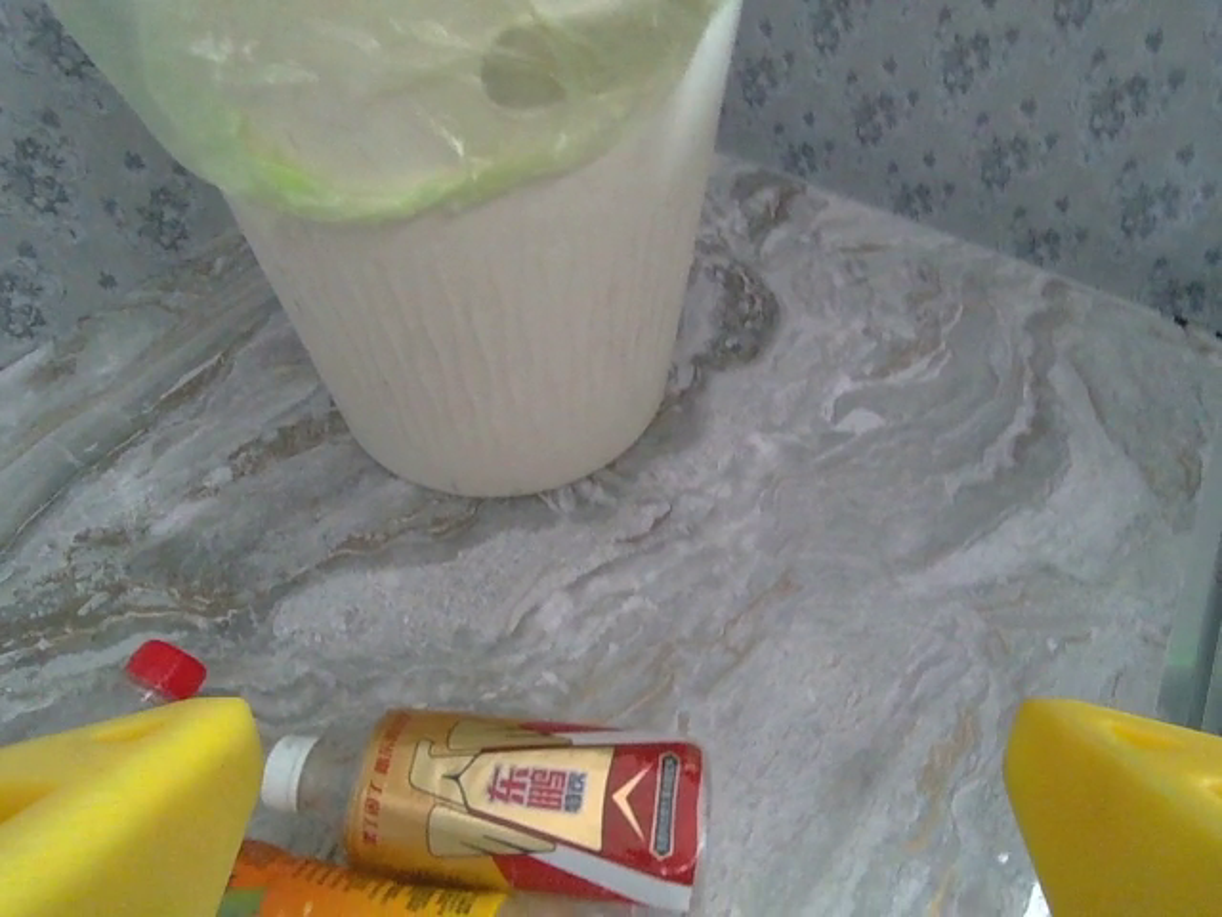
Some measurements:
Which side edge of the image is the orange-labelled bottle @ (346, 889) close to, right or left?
left
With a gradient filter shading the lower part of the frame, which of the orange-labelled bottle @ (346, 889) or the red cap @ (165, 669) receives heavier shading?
the orange-labelled bottle
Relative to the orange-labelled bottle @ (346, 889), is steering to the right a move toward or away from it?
away from
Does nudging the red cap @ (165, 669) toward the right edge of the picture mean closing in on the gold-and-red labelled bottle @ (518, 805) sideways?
yes
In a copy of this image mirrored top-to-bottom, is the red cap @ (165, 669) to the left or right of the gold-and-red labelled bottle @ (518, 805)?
left
